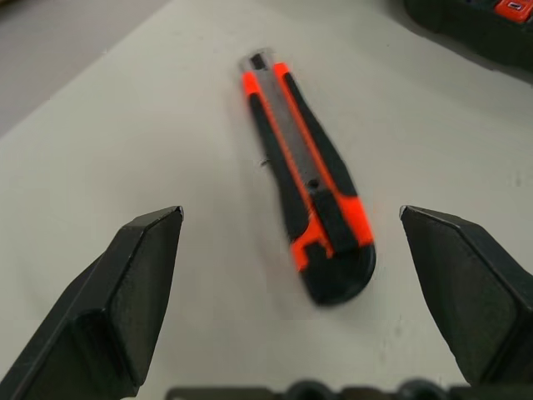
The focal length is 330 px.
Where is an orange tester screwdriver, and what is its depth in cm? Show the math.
Location: (326, 222)
Opposite edges: (278, 184), (343, 162)
Size in pixels = sqrt((343 - 278)**2 + (184 - 162)**2) = 69 px
True size ~ 3.4 cm
Distance from the camera = focal length * true size / size in pixels = 330 * 3.4 / 69 = 16.3 cm
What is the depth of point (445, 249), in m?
0.079
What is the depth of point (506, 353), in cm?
6.2
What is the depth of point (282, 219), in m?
0.167
